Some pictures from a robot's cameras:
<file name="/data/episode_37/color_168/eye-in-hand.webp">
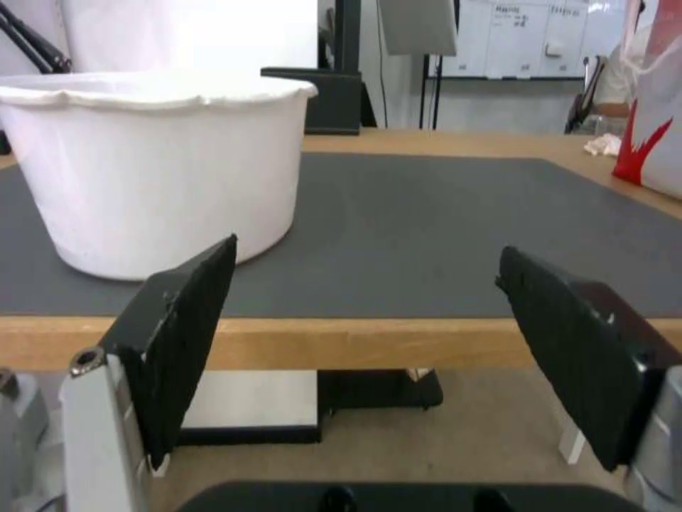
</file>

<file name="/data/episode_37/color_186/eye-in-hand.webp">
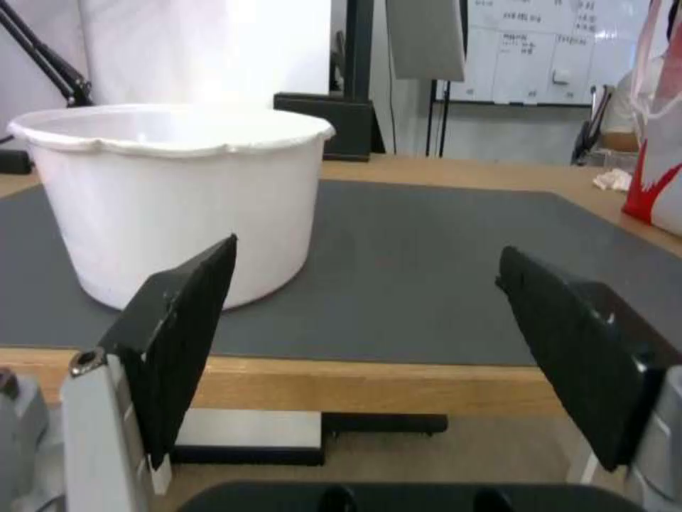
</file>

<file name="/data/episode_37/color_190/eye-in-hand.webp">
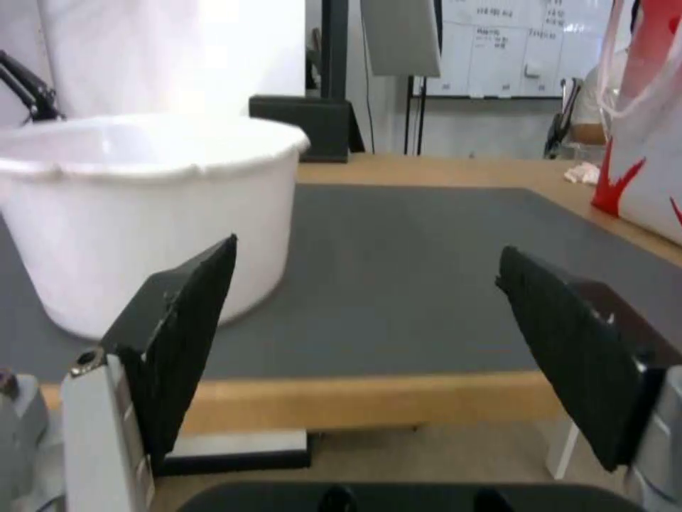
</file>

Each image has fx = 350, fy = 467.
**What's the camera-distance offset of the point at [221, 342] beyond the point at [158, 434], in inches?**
6.6 in

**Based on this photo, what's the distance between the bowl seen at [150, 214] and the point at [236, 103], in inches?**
25.7 in

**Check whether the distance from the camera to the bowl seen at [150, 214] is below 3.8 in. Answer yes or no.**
no

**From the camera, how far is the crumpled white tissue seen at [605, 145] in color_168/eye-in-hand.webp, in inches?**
26.9 in

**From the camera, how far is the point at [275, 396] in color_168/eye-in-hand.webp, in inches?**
44.2 in

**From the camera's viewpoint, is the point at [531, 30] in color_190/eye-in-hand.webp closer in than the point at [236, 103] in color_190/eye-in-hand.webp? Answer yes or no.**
no

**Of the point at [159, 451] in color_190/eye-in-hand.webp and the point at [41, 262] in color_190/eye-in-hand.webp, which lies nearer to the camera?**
the point at [159, 451] in color_190/eye-in-hand.webp

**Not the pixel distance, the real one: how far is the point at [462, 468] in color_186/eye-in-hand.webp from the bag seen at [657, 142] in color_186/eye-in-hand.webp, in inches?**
38.3 in

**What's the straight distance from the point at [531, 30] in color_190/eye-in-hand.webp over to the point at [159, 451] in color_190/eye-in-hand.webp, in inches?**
139.6 in

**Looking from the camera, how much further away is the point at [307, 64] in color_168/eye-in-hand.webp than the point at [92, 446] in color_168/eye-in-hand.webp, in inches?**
28.9 in

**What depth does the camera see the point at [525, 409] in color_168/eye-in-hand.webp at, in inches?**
51.8 in

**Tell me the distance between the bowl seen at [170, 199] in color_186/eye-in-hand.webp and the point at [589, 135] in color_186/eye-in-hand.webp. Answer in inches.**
97.4 in

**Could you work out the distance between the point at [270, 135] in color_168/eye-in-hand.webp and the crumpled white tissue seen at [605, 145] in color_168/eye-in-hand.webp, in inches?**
28.8 in

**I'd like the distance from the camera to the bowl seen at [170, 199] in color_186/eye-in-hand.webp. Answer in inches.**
8.4 in

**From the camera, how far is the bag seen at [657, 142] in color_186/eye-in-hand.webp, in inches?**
18.0 in

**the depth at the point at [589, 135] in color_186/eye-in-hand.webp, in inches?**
80.3 in

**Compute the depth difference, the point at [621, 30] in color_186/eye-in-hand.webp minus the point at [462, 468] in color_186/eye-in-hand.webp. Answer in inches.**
63.9 in

